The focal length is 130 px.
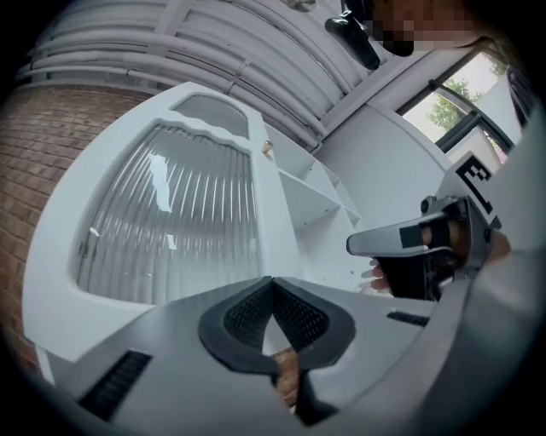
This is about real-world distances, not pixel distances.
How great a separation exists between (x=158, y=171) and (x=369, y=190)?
1.32 m

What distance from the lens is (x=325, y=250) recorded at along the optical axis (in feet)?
1.80

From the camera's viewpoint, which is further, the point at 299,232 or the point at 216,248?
the point at 299,232

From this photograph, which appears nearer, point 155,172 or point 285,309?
point 285,309

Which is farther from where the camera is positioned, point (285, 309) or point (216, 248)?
point (216, 248)

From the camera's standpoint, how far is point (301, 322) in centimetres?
7.0

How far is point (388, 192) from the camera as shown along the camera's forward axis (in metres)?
0.84

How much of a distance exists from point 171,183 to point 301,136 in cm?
133.0

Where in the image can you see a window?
[452, 102]

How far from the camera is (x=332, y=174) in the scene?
791mm

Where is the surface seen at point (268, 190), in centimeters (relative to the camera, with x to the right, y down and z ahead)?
(-0.7, -4.1, 19.6)

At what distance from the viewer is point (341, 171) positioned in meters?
1.22

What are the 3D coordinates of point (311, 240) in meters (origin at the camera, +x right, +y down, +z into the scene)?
(0.192, 0.116, 0.609)

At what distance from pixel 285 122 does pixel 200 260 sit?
49.71 inches

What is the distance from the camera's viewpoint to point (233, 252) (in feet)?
0.46

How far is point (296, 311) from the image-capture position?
0.07m

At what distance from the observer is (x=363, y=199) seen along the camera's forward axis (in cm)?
100.3

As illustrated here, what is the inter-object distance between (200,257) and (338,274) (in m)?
0.54
